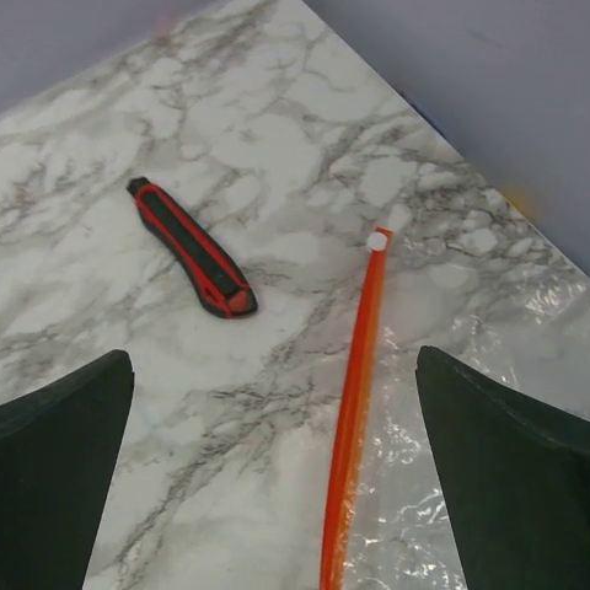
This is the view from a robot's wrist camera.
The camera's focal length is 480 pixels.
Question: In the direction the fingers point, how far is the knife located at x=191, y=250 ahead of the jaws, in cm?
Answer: 19.6

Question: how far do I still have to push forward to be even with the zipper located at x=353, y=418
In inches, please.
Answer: 2.7

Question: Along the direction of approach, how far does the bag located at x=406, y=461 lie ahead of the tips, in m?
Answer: 0.049

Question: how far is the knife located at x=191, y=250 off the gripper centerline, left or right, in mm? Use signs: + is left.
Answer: 73

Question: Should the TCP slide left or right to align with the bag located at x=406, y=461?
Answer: right

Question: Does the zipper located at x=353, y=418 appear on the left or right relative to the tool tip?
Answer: right

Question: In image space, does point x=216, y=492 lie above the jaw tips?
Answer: no

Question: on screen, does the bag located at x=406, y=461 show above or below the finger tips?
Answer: below

